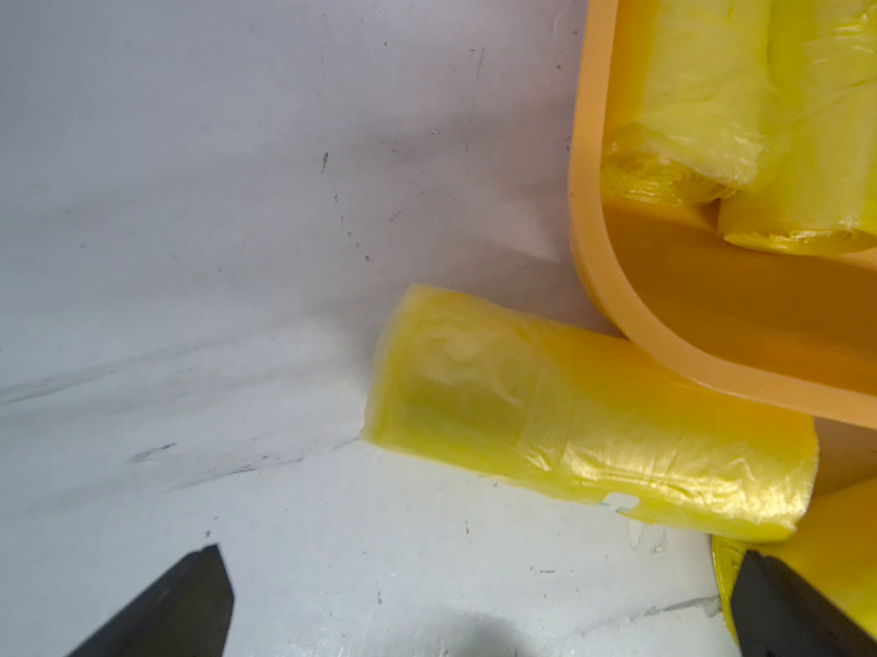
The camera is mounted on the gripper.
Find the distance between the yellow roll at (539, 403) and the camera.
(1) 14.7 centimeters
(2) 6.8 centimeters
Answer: 1
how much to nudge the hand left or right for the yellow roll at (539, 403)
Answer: Right by 1.0 centimeters
